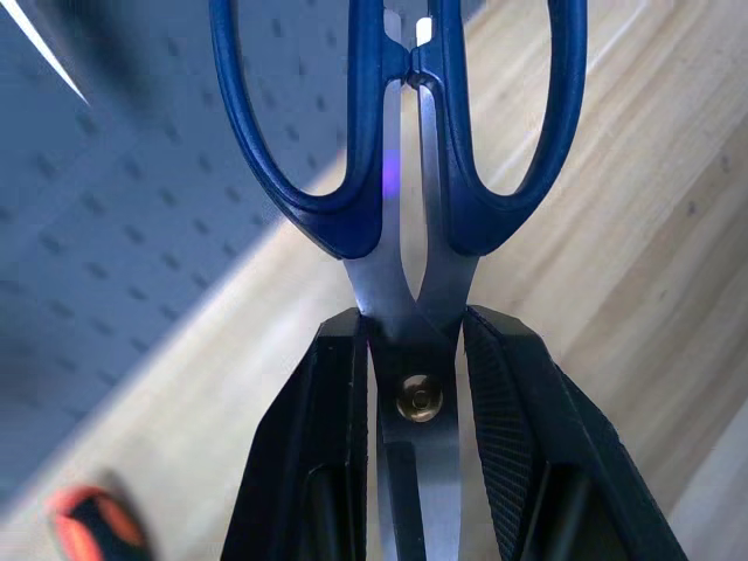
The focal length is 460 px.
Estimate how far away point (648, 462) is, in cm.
16.7
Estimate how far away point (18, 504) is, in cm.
25.6
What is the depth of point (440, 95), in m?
0.086
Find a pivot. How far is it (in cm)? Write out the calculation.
Pixel: (417, 397)
Endpoints: (419, 374), (419, 422)
Size in the image = 422 - 374 = 48 px
Actual size: about 1.0 cm
Depth = focal length * actual size / size in the image = 460 * 1.0 / 48 = 9.6 cm
